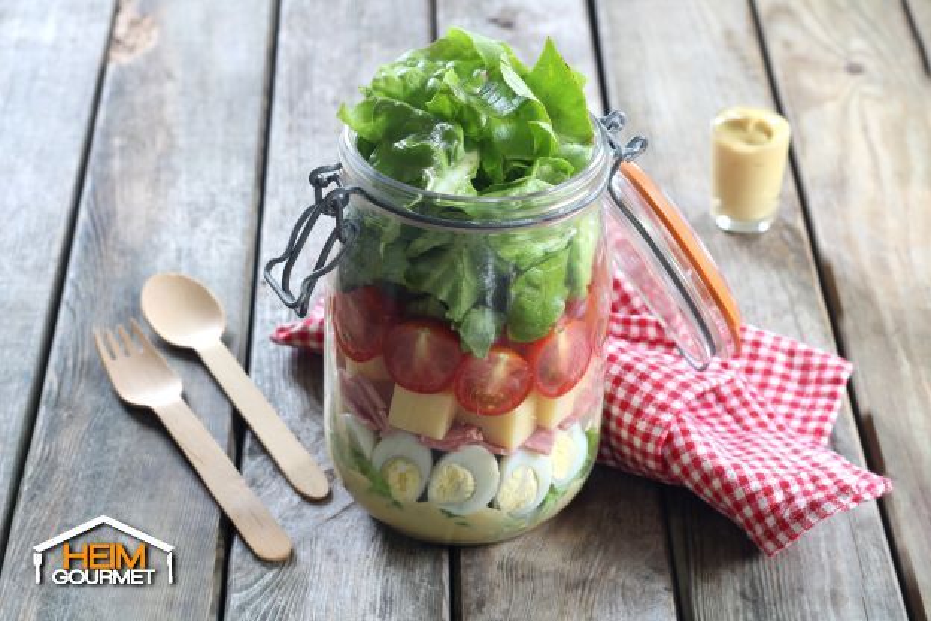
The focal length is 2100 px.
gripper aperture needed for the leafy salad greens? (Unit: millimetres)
112
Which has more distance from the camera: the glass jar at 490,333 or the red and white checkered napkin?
red and white checkered napkin
